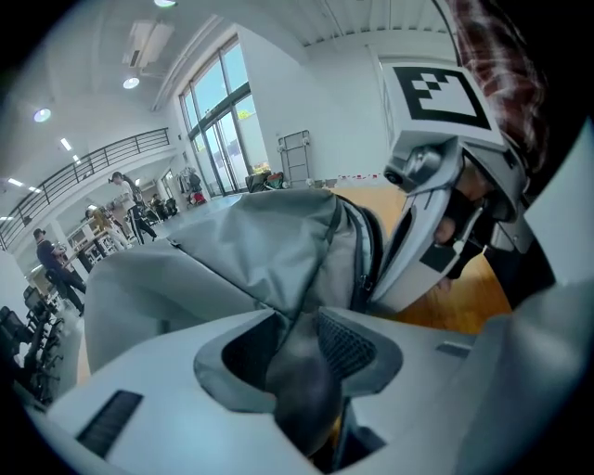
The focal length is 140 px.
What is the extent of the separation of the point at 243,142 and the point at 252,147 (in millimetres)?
340

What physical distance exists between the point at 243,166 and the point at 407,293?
4.151m

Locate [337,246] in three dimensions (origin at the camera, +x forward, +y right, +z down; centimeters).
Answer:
(16.1, 4.9, 0.8)

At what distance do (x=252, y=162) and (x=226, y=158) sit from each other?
1.032 metres

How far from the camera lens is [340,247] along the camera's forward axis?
159mm

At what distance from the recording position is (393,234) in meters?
0.123

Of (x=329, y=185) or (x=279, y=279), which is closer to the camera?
(x=279, y=279)

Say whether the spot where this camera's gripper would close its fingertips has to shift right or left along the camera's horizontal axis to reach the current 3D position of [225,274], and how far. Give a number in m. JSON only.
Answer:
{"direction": "left", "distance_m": 0.086}

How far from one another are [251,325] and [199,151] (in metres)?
5.703

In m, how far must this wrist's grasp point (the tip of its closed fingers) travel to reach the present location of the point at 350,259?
0.073

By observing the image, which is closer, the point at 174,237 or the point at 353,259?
the point at 353,259

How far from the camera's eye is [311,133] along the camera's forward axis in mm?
2045

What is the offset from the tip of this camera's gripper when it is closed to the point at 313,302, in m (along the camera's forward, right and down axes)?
(0.017, 0.009, 0.008)

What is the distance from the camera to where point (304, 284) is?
132mm

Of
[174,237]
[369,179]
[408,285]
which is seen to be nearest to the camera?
[408,285]

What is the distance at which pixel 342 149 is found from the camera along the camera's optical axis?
1.988m

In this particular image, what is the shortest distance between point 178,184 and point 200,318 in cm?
592.9

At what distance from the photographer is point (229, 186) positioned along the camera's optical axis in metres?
3.955

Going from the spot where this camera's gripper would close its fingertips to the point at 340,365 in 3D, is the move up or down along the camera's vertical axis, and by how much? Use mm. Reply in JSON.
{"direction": "down", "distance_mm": 38}

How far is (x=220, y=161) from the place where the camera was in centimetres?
362.6

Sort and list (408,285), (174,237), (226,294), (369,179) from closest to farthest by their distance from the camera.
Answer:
(408,285), (226,294), (174,237), (369,179)

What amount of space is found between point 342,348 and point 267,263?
0.348 feet

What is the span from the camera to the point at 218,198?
4248mm

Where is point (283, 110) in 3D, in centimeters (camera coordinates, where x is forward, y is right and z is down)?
(199.9, -21.3, -232.8)

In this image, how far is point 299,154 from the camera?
2.320 m

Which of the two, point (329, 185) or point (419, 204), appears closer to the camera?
point (419, 204)

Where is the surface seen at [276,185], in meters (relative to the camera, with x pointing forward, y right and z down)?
(2.636, -0.378, -1.071)
